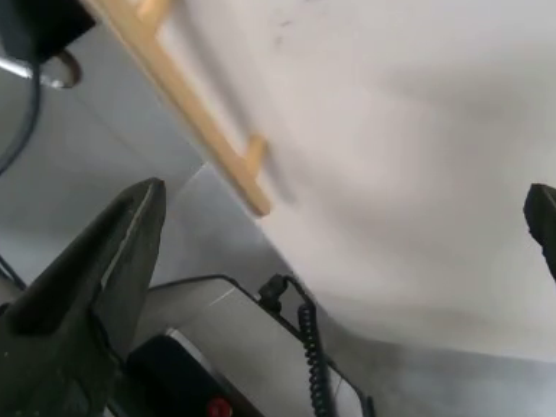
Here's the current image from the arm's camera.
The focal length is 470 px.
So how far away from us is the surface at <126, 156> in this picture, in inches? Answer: I'd estimate 35.4 inches.
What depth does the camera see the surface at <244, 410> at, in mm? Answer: Roughly 560 millimeters.
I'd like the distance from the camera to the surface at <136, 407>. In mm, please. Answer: Close to 424 millimeters.
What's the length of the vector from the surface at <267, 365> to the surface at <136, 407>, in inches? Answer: Looks like 7.7 inches.
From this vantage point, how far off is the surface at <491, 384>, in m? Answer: About 0.552 meters.
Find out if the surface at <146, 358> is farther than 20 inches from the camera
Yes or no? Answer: Yes
